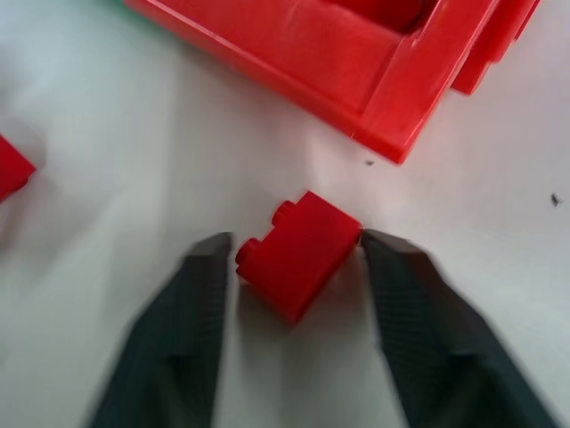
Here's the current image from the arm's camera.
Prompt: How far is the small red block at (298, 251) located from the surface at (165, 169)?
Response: Straight line: 67 millimeters.

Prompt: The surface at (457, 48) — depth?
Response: 82 millimeters, roughly.

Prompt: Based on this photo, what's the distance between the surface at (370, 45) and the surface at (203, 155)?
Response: That's roughly 74 millimeters.

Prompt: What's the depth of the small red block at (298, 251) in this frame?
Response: Looks like 100 millimeters.

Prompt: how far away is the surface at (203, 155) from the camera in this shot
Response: Close to 136 millimeters.

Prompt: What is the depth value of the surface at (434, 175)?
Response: It's roughly 123 millimeters from the lens.

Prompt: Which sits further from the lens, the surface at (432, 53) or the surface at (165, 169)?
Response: The surface at (165, 169), by depth.

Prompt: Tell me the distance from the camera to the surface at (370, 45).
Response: It's about 87 millimeters away.

